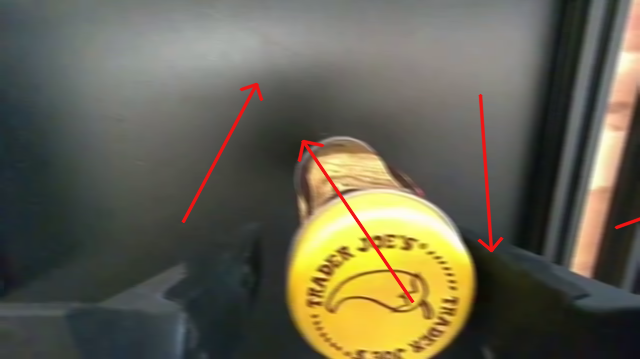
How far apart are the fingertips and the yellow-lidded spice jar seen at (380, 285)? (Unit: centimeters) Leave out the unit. 3.4
